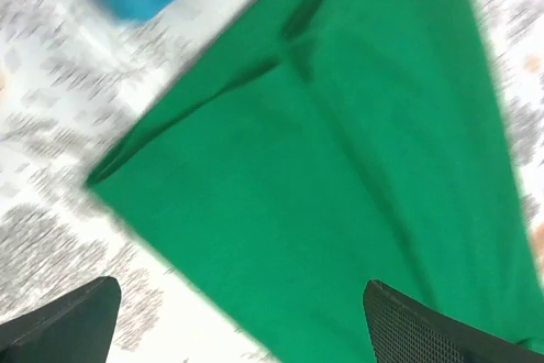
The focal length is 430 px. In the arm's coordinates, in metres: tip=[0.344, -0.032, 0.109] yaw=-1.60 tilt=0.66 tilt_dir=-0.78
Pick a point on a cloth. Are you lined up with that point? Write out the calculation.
Cloth: at (328, 155)
Spot straight below the gripper: (158, 210)
Offset right in the image ≈ 0.107 m
Offset up in the image ≈ 0.018 m
Image right, in the arm's axes = (cos(yaw), sin(yaw)) = (cos(-1.60), sin(-1.60)) = (-0.029, -1.000)
Image up, in the arm's axes = (-sin(yaw), cos(yaw)) = (1.000, -0.029)
Move = offset right · image right + offset up · image up = 0.107 · (-0.029, -1.000) + 0.018 · (1.000, -0.029) = (0.015, -0.108) m
Goal = tip + move = (0.344, -0.032) + (0.015, -0.108) = (0.359, -0.140) m
Length of the move = √(0.015² + (-0.108)²) = 0.109 m
Lined up (within 0.02 m)? 0.109 ≥ 0.02, so no
